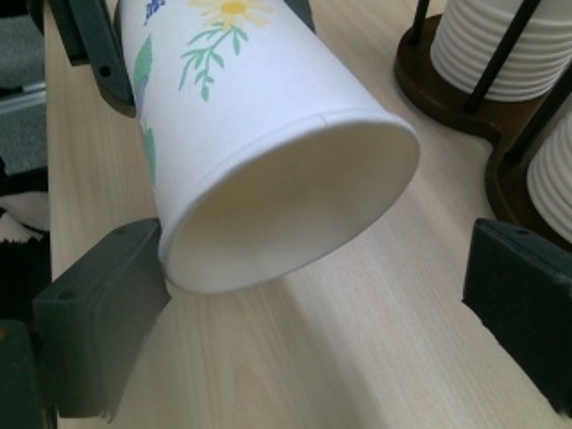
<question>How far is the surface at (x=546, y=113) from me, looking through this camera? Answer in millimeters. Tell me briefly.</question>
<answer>Around 166mm.</answer>
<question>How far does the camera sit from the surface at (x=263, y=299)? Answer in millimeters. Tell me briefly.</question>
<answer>Roughly 171mm from the viewpoint.</answer>
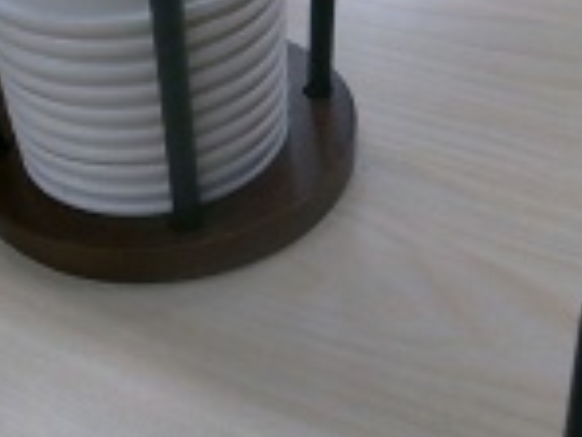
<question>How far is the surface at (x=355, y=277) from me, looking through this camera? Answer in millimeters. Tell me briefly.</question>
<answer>Around 206mm.</answer>
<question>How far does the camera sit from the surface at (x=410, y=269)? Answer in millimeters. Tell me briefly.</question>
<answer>Roughly 208mm from the viewpoint.</answer>
